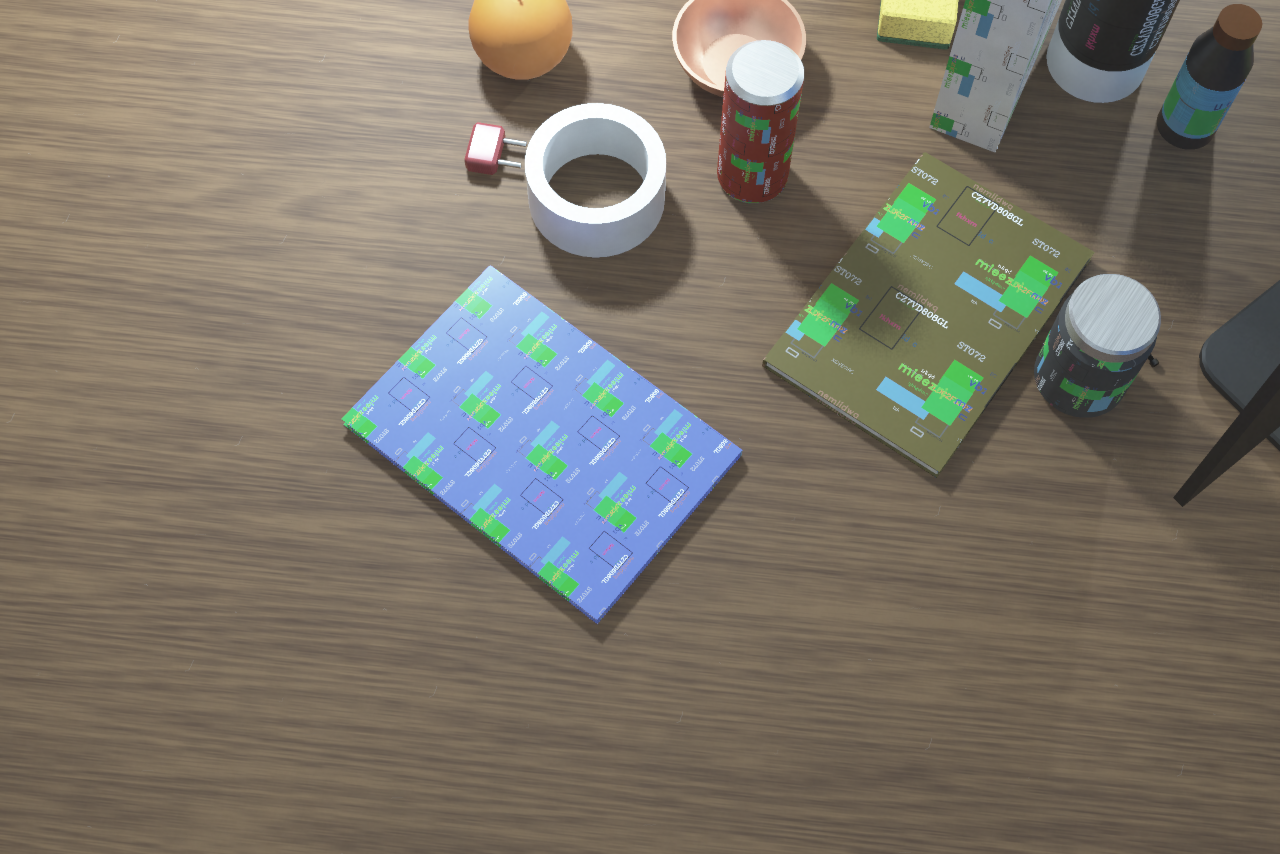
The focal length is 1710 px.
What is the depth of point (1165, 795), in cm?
109.2
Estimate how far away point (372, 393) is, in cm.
119.1
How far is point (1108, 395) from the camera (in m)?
1.160
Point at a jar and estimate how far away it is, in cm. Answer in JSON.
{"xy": [1097, 345], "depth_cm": 110.8}
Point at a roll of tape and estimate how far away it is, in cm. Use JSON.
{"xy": [590, 139], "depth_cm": 126.4}
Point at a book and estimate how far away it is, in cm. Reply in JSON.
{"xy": [543, 442], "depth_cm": 117.7}
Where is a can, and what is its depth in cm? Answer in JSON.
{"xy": [759, 120], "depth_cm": 116.3}
